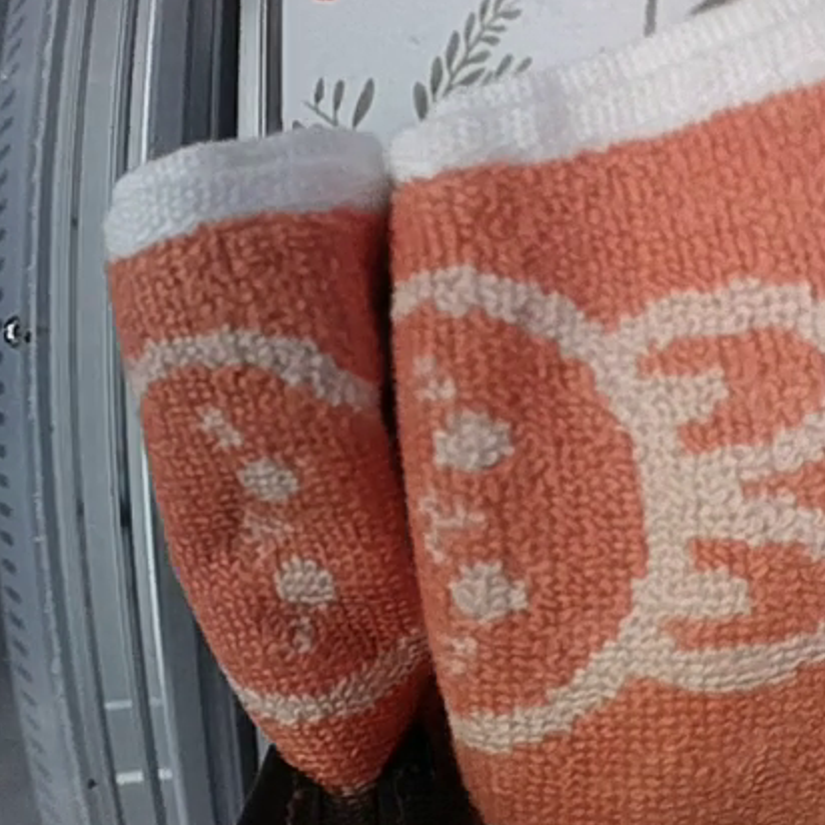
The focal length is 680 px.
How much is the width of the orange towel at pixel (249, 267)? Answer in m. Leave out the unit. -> 0.029
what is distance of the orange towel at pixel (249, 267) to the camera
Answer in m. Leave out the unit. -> 0.073
